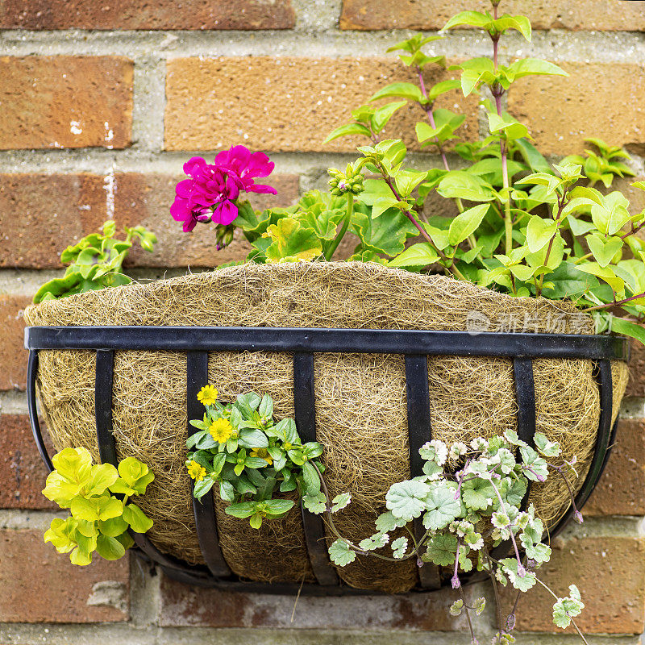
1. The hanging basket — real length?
approximately 34.1 centimeters
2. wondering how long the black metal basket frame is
approximately 33.0 centimeters
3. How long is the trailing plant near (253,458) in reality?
approximately 9.5 centimeters
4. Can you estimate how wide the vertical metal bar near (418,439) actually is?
approximately 1.2 centimeters
